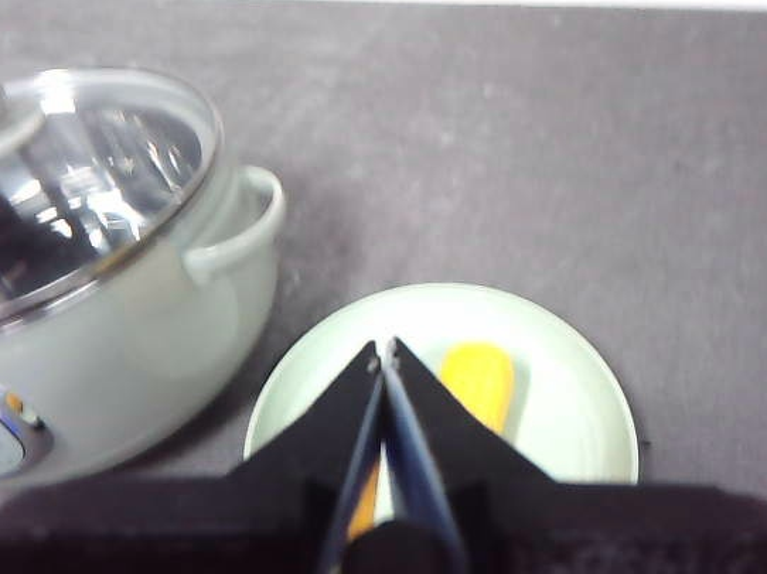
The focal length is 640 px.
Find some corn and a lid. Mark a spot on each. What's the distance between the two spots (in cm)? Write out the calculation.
Corn: pixel (476, 372), depth ≈ 33.5 cm
Lid: pixel (57, 170), depth ≈ 42.9 cm
Difference across the image ≈ 29.1 cm
Depth difference = 42.9 - 33.5 = 9.4 cm
Total distance = sqrt(difference across the image^2 + depth difference^2) = sqrt(29.1^2 + 9.4^2) = 30.6 cm
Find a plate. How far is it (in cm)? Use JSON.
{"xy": [569, 422], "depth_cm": 34.5}
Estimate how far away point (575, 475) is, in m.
0.325
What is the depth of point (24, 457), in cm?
29.9
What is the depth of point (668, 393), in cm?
35.6
